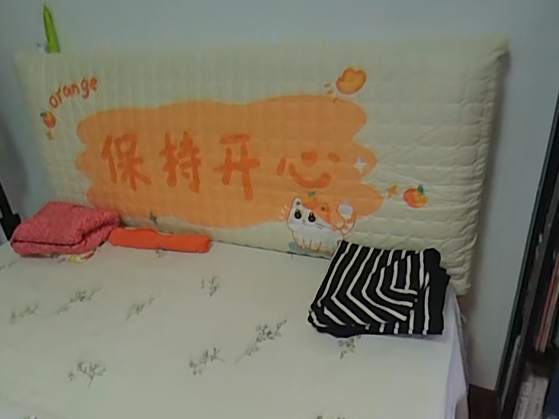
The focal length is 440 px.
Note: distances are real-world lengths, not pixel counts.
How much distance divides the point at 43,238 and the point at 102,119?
0.430 meters

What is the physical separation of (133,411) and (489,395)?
1147 millimetres

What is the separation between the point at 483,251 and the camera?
1.193 meters

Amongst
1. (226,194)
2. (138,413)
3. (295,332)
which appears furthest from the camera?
(226,194)

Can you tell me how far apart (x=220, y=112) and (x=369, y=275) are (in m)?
0.604

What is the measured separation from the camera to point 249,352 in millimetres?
1008

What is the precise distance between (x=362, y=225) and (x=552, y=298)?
46.8 cm

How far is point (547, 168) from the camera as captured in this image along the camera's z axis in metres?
1.077

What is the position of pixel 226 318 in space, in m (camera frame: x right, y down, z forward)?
(-0.134, 0.276, 1.112)

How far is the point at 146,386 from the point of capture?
0.931 m

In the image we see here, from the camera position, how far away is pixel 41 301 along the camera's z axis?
4.091 ft

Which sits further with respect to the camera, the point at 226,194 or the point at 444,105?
the point at 226,194

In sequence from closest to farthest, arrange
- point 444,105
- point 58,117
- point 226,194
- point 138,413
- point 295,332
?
point 138,413 < point 444,105 < point 295,332 < point 226,194 < point 58,117

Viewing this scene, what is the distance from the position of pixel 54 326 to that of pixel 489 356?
1272mm

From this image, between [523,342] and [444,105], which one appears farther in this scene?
[523,342]

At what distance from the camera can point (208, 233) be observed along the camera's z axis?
55.03 inches

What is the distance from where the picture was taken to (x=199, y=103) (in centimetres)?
125.3

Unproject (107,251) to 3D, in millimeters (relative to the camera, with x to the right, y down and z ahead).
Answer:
(-571, 138, 1455)

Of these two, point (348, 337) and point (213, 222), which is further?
point (213, 222)

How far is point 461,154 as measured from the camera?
1.015 metres

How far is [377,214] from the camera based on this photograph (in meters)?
1.158

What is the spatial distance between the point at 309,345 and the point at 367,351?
0.132 metres

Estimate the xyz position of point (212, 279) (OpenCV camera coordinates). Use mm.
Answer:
(-195, 205, 1271)
